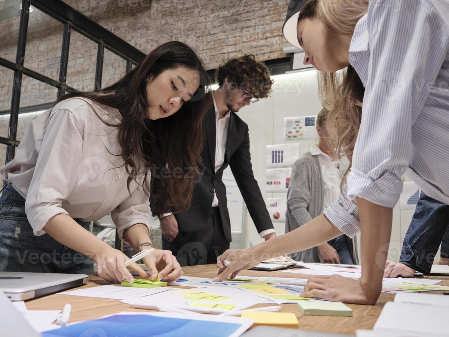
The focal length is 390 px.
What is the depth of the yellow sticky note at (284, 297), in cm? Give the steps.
Edges: (265, 295), (307, 298)
True size ≈ 8.9 cm
Apparent size = √((307 - 265)² + (298 - 295)²) = 42 px
Depth = focal length · true size / apparent size = 390 · 8.9 / 42 = 82.6 cm
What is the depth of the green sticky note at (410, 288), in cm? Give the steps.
Edges: (392, 287), (432, 287)
True size ≈ 11.1 cm
Apparent size = 432 - 392 = 40 px
Depth = focal length · true size / apparent size = 390 · 11.1 / 40 = 108.2 cm
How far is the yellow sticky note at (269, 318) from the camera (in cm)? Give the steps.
Edges: (240, 316), (297, 320)
True size ≈ 8.2 cm
Apparent size = √((297 - 240)² + (320 - 316)²) = 57 px
Depth = focal length · true size / apparent size = 390 · 8.2 / 57 = 56.1 cm
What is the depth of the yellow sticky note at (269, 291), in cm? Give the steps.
Edges: (252, 290), (291, 293)
True size ≈ 9.1 cm
Apparent size = √((291 - 252)² + (293 - 290)²) = 39 px
Depth = focal length · true size / apparent size = 390 · 9.1 / 39 = 91.0 cm
